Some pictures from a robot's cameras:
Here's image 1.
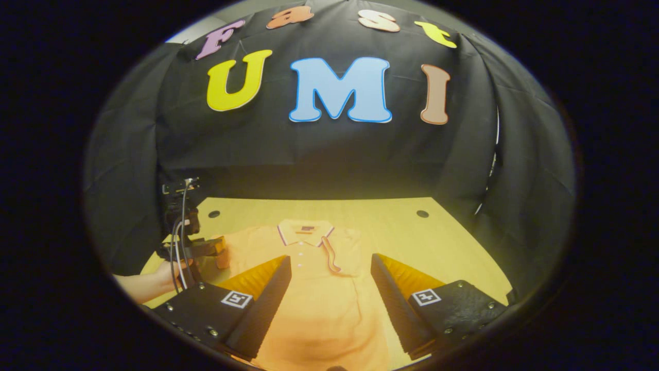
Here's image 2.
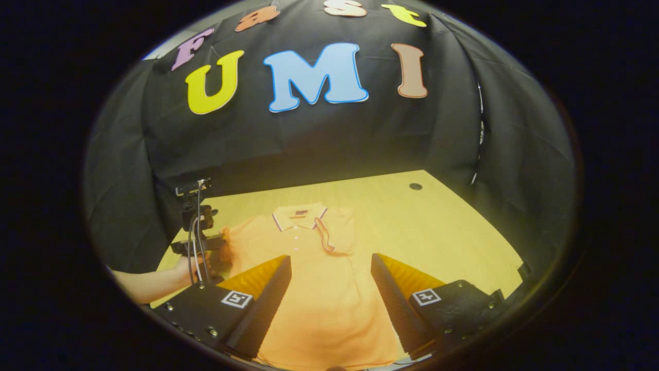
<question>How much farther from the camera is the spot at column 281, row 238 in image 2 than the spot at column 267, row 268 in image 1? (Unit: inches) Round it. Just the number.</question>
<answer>12</answer>
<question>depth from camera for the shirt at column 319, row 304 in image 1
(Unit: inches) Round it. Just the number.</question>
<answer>10</answer>
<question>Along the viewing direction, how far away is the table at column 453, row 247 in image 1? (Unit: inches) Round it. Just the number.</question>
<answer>15</answer>
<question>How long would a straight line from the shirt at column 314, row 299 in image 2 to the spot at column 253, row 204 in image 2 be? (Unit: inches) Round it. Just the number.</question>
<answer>18</answer>
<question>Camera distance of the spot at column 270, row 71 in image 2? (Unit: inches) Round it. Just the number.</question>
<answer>16</answer>
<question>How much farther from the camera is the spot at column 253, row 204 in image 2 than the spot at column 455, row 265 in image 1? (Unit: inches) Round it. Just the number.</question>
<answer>10</answer>
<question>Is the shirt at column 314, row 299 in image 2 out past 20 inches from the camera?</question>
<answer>Nope</answer>
